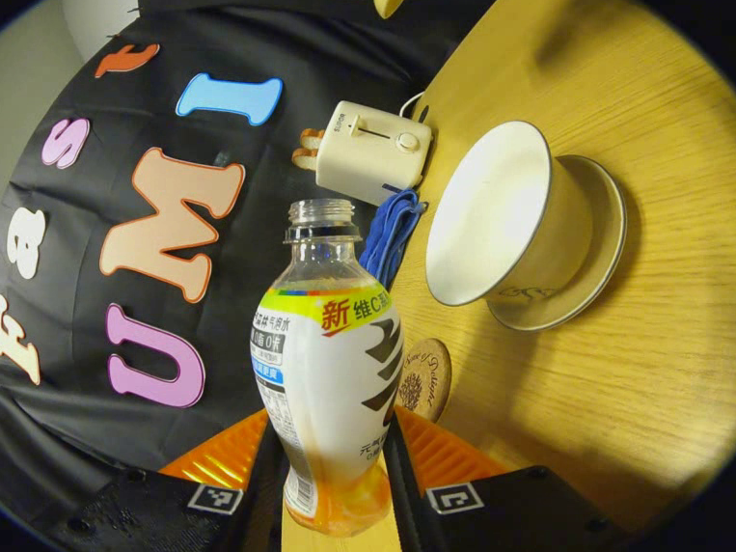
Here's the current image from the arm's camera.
- What depth does the camera see the point at column 594, row 341 at? (Unit: inches)
- 3.8 in.
- Estimate depth: the point at column 455, row 87. (Unit: inches)
- 16.3 in.
- In this picture, how far from the camera is the point at column 596, row 332? (Unit: inches)
- 3.9 in.
- What's the length of the vector from the point at column 455, row 87 to the point at column 554, row 370? (Unit: inches)
- 20.1 in.
- So how far away from us is the point at column 208, row 393 in this picture? (Unit: inches)
- 24.6 in.
